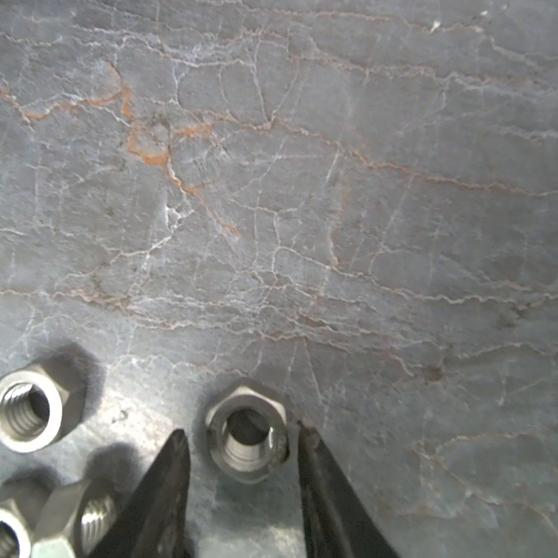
> Grasp planning: width of the silver nut at (247, 438)?
Approx. 2.4 centimeters
> Looking at this photo, what's the depth of the silver nut at (247, 438)?
Approx. 10.2 centimeters
